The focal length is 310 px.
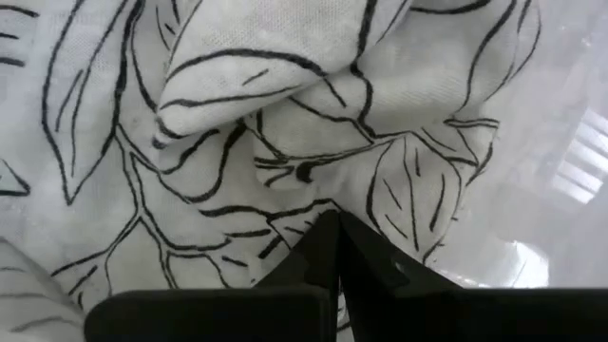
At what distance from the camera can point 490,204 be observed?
11.9cm

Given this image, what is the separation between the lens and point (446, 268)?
11.9cm

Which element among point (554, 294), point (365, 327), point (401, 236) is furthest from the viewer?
point (401, 236)

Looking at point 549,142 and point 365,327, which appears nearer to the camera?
point 365,327

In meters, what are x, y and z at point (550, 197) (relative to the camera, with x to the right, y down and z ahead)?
(0.096, 0.009, 0.120)

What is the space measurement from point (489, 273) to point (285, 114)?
4.06 inches

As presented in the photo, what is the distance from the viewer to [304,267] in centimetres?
6.7

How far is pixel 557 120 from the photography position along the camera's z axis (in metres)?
0.116

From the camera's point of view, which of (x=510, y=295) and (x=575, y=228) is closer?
(x=510, y=295)

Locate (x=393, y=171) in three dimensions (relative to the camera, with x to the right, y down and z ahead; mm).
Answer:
(29, -1, 103)

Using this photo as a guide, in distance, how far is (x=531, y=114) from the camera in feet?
0.376

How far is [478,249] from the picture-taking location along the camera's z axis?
0.395 ft

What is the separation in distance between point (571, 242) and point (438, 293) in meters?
0.124

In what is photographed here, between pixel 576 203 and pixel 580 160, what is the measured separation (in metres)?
0.018

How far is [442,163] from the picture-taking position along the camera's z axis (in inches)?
4.19

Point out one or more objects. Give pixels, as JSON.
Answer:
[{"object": "cloth", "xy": [286, 142]}]

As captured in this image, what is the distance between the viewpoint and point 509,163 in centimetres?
11.7
